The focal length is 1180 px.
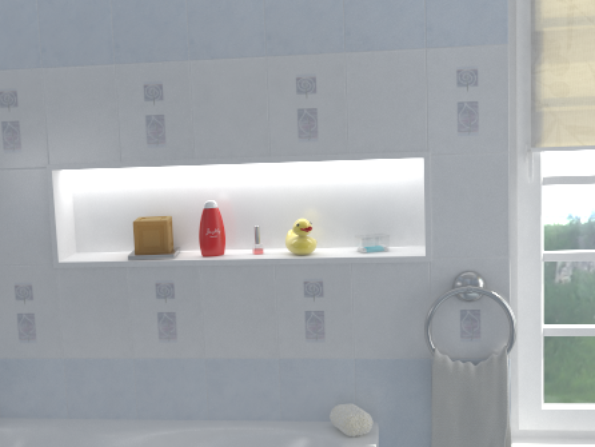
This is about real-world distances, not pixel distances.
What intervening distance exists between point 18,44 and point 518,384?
6.70 feet

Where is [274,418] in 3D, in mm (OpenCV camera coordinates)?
(-80, 662, 4000)

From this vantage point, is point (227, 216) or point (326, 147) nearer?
point (326, 147)

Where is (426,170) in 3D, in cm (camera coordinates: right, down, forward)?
(41, -17, 381)

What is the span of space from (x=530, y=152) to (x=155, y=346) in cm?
140

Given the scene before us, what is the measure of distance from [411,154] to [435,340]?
2.02 feet

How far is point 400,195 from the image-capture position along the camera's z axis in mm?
4031

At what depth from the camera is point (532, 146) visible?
3935mm

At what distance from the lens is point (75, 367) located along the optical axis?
4.07m

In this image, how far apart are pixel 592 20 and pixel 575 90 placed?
221 mm

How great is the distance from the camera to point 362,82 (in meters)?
3.81

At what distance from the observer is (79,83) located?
155 inches

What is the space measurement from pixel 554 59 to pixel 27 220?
183 centimetres

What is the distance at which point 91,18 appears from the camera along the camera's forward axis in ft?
12.8

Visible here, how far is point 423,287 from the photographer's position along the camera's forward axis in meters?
3.87

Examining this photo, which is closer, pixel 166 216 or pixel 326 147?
pixel 326 147

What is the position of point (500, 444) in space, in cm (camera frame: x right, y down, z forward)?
(65, 71, 383)

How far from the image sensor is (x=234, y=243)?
13.6 feet

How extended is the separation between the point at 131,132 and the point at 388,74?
34.1 inches

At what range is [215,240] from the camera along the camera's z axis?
400 centimetres
